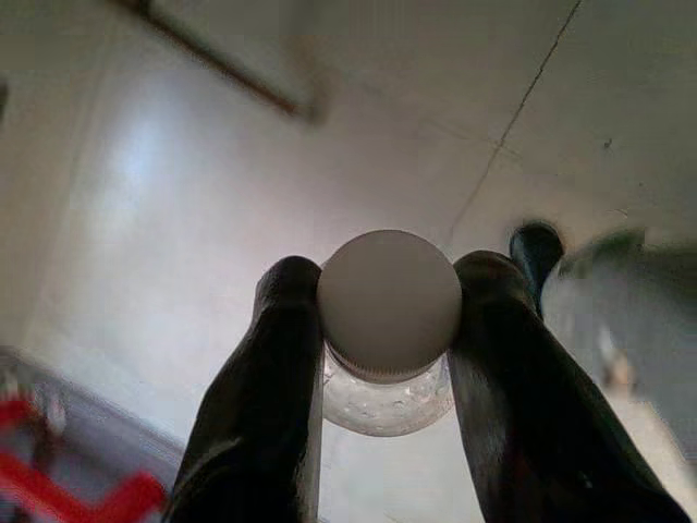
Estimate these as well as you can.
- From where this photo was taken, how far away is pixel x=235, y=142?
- 0.707 m.
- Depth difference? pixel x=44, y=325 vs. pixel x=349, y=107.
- 0.264 m.
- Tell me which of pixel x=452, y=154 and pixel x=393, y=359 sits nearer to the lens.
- Pixel x=393, y=359.
